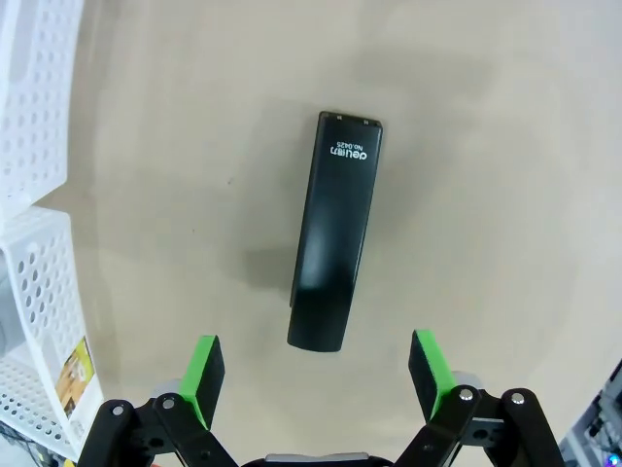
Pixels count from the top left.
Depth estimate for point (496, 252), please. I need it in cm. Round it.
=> 20 centimetres
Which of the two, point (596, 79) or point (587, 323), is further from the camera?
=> point (587, 323)
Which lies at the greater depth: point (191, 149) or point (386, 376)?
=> point (386, 376)
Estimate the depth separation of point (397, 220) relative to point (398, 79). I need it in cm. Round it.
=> 3 centimetres
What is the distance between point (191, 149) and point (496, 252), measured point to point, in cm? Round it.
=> 19 centimetres
